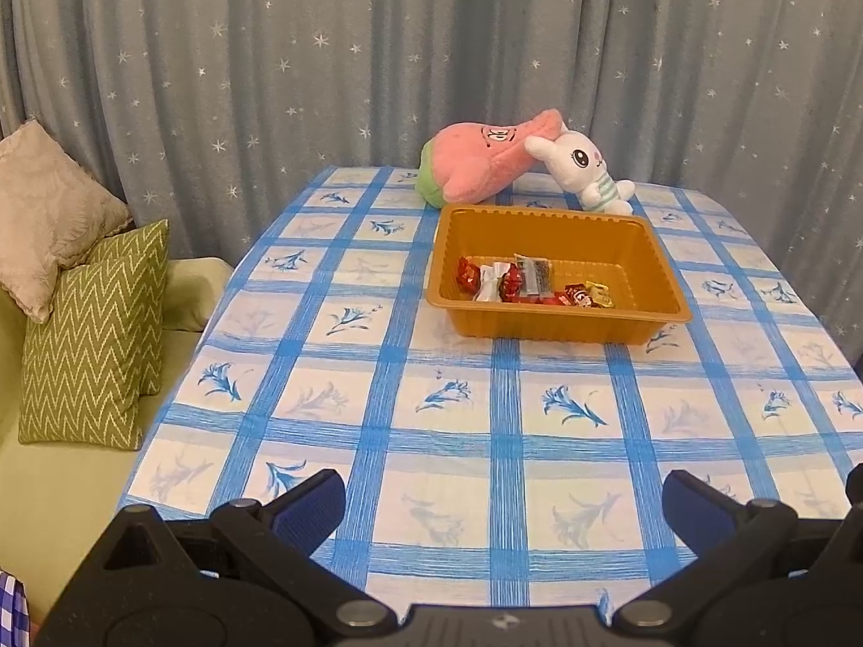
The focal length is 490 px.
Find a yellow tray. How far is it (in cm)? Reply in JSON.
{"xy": [616, 250], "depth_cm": 62.8}
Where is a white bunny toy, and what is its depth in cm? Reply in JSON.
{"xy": [573, 159], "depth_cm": 66.0}
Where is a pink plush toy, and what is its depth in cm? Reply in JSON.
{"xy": [468, 163], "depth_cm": 66.6}
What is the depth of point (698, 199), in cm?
88.8
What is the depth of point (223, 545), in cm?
7.8
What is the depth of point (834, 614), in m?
0.050
